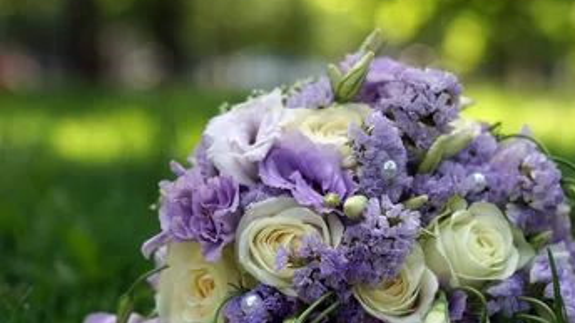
> Could you tell me how far apart the purple flower at pixel (x=198, y=211) and the white rose at pixel (x=475, y=246) really are in centimetres?
About 12.9 centimeters apart.
> Could you tell me how far apart point (x=403, y=256) and point (x=264, y=186) really are in centimetres?
About 7.3 centimeters apart.
> Could you tell me how far apart point (x=233, y=119) and point (x=238, y=139) really are in centimetres?
About 1.8 centimeters apart.
> Depth to the purple flower at pixel (x=198, y=211), please. (in centimetres)
Its depth is about 74.7 centimeters.
> Tell me the distance from the viewpoint to the white rose at pixel (x=475, y=246). (in centimetres)
Depth: 75.1 centimeters.
> camera to point (x=233, y=119) distance pls
(in centimetres)
Somewhere near 76.8 centimeters.
> Need depth of point (x=238, y=139) from the camera. (in centimetres)
Around 75.4 centimeters.
